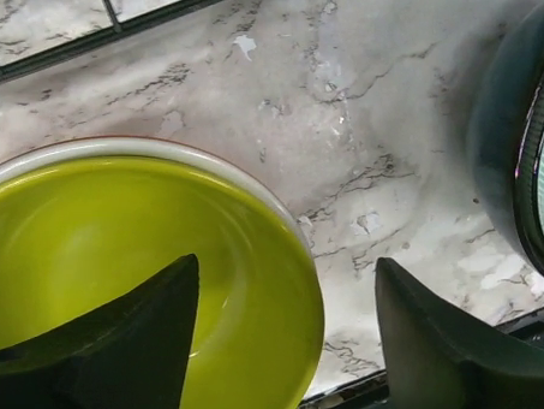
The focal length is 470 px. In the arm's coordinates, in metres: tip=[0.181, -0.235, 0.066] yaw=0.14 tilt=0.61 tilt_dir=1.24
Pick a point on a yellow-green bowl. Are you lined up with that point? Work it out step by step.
Yellow-green bowl: pixel (67, 235)
Where the gripper would land, going straight down: (286, 267)
Gap right in the picture ≈ -0.068 m
Gap up in the picture ≈ 0.005 m
Picture right, in the arm's axes = (cos(yaw), sin(yaw)) = (cos(0.14), sin(0.14)) = (0.990, 0.140)
Picture up, in the arm's axes = (-sin(yaw), cos(yaw)) = (-0.140, 0.990)
Move = gap right × picture right + gap up × picture up = -0.068 × (0.990, 0.140) + 0.005 × (-0.140, 0.990) = (-0.068, -0.005) m
Target = tip + move = (0.181, -0.235) + (-0.068, -0.005) = (0.113, -0.240) m
Length of the move = √((-0.068)² + (-0.005)²) = 0.068 m
Lined up (within 0.02 m)? 0.068 ≥ 0.02, so no
